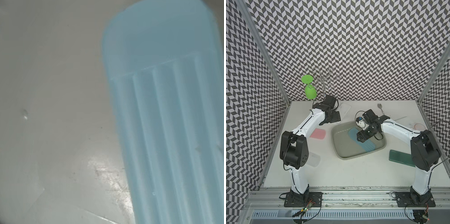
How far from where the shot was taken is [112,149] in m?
0.22

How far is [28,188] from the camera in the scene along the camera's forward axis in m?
0.25

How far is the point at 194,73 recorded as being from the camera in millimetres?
158

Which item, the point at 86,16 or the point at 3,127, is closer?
the point at 86,16

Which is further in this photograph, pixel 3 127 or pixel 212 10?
pixel 3 127

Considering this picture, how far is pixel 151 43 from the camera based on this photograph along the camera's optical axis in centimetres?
17.1

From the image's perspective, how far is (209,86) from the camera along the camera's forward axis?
15.4 cm

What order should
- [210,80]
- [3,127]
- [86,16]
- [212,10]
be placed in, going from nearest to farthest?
[210,80] < [212,10] < [86,16] < [3,127]

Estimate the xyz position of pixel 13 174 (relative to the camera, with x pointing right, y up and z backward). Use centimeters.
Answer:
(-7.0, -4.5, -25.7)

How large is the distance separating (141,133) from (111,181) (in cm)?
5.7

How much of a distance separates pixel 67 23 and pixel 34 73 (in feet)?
0.14

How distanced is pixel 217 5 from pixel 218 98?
62 millimetres

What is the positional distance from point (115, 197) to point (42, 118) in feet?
0.25

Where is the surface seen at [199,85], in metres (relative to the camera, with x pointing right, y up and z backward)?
(0.048, 0.013, -0.156)

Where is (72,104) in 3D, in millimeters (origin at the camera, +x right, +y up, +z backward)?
(-25, 5, -231)

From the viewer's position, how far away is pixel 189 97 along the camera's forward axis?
6.28 inches

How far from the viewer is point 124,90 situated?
18.0 centimetres

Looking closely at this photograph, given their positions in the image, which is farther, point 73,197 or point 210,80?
point 73,197

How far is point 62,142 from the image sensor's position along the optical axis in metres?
0.24

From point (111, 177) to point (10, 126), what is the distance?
89mm

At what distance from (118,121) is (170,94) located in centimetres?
3.6

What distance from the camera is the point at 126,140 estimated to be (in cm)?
18.0

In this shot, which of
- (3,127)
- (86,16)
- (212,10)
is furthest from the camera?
(3,127)
